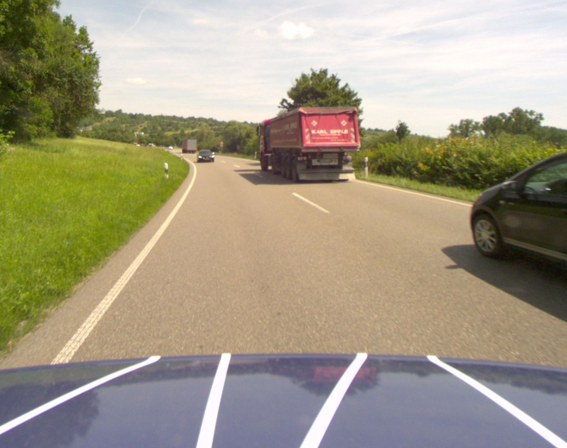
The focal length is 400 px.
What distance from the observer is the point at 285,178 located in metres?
20.5

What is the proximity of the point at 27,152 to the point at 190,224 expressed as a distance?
1990 cm

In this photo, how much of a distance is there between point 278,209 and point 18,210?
6.27 meters

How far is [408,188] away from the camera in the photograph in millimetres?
15004

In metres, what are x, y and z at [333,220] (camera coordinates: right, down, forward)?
(1.06, -0.11, 9.26)

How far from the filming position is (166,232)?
8166mm

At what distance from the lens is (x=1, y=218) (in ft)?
24.6

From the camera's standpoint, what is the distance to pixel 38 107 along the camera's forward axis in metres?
33.1

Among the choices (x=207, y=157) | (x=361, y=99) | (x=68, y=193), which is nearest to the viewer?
(x=68, y=193)

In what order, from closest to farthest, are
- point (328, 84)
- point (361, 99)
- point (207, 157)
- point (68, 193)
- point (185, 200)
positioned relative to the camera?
1. point (68, 193)
2. point (185, 200)
3. point (328, 84)
4. point (361, 99)
5. point (207, 157)

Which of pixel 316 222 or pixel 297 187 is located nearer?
pixel 316 222

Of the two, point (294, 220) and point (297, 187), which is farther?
point (297, 187)

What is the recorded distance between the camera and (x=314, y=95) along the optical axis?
108ft

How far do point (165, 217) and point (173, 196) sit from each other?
4379 mm

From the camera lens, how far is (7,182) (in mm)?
11039

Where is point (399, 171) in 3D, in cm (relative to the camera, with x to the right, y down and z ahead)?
(531, -253, 1949)

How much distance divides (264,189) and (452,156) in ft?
24.6

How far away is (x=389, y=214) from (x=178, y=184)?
10127 mm

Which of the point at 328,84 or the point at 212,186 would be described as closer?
the point at 212,186

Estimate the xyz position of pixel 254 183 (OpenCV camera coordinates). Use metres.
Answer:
(-1.38, -1.85, 18.33)

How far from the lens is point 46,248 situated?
20.1 ft

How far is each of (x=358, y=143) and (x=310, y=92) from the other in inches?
794

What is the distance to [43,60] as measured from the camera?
69.0ft
